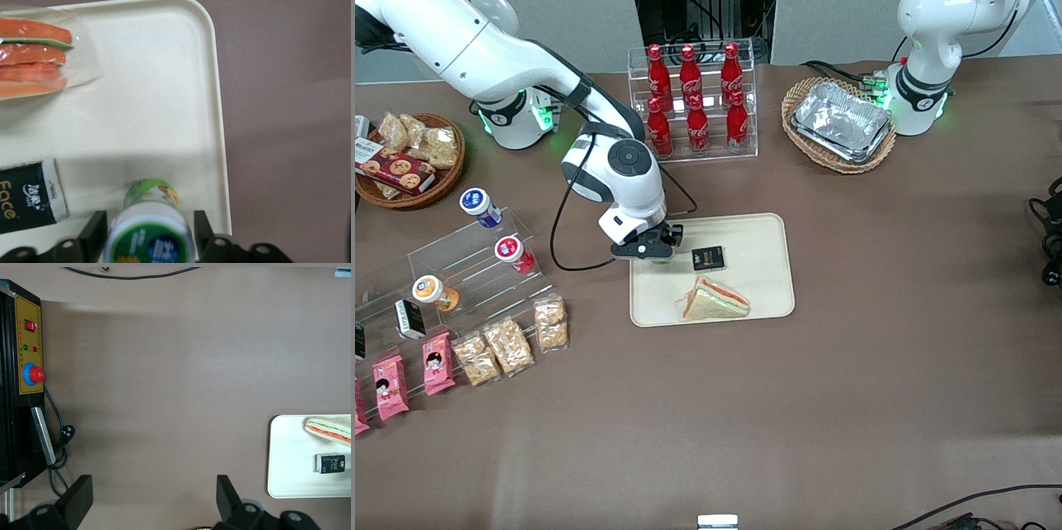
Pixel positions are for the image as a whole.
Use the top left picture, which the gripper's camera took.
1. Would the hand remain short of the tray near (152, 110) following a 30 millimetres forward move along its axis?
Yes.
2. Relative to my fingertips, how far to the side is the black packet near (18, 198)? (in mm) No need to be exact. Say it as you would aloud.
Left: one hundred eight millimetres.
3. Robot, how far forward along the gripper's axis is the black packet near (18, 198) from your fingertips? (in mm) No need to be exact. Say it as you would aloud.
Twenty-three millimetres.
